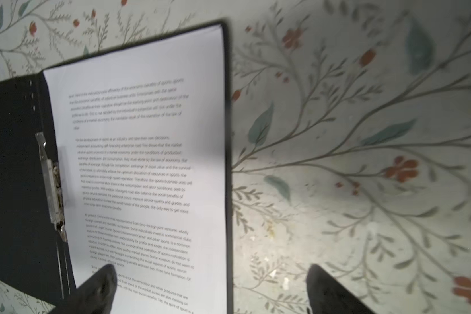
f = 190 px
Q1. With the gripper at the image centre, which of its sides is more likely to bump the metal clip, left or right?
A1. left

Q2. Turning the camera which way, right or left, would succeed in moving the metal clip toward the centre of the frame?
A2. left

